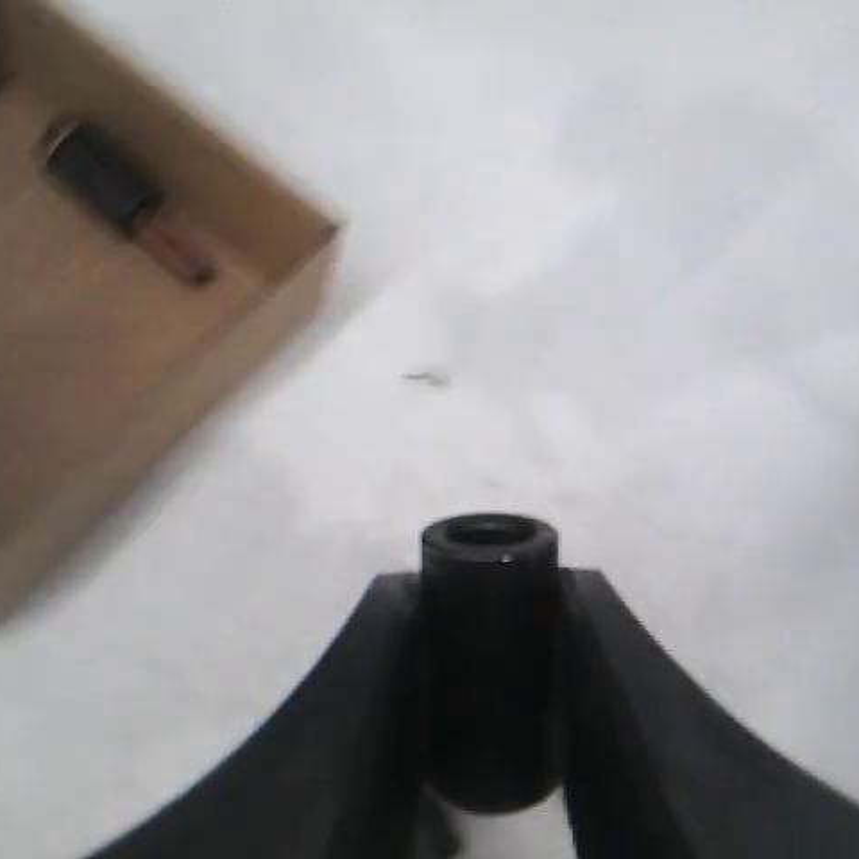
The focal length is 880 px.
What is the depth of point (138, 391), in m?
0.320
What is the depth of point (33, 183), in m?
0.356
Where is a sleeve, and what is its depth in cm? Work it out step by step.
Location: (489, 689)
Endpoints: (490, 514), (490, 813)
Apparent size = 813 − 514 = 299 px
Actual size ≈ 3.6 cm
Depth = focal length × actual size ÷ apparent size = 880 × 3.6 ÷ 299 = 10.6 cm
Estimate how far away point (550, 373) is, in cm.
39.3
